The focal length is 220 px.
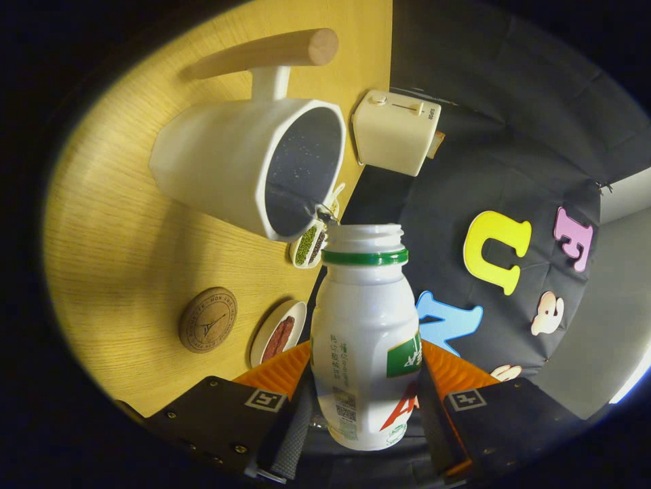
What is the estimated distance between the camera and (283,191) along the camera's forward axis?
119 millimetres

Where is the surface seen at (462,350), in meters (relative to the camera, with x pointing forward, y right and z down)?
(0.628, 0.493, 0.460)

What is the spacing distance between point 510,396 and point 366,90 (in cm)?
51.1

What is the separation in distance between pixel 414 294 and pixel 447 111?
0.85m

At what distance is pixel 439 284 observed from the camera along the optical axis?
2.158 feet

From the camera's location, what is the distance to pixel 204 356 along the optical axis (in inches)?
7.05

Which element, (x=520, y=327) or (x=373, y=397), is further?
(x=520, y=327)

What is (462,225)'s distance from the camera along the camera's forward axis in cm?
64.8

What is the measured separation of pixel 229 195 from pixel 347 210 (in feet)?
2.19

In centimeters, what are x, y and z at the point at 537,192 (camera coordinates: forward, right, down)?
(58.2, 85.5, -27.1)

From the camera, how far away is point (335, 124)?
9.4cm

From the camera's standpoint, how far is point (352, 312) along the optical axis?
0.272ft

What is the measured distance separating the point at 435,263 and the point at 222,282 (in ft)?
2.14

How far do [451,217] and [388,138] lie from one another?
44.7 centimetres

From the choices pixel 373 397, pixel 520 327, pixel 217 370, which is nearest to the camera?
pixel 373 397

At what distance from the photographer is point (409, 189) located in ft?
2.24

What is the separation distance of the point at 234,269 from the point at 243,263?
0.054ft

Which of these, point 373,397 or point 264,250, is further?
point 264,250

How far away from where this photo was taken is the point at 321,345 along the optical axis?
0.09 m

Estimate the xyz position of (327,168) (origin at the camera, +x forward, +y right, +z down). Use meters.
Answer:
(0.118, 0.000, -0.049)

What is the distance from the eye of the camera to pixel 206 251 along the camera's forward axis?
16.9cm

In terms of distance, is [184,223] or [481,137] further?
[481,137]

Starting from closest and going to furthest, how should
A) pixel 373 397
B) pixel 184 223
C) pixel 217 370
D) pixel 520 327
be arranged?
1. pixel 373 397
2. pixel 184 223
3. pixel 217 370
4. pixel 520 327
